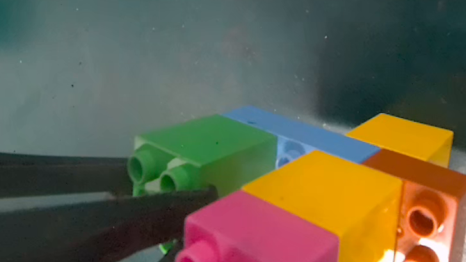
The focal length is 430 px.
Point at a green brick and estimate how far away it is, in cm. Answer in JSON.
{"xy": [213, 151], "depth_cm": 14.4}
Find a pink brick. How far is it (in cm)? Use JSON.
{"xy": [256, 252], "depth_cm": 8.9}
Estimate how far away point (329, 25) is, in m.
0.200
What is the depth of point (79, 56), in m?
0.313
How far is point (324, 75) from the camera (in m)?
0.204
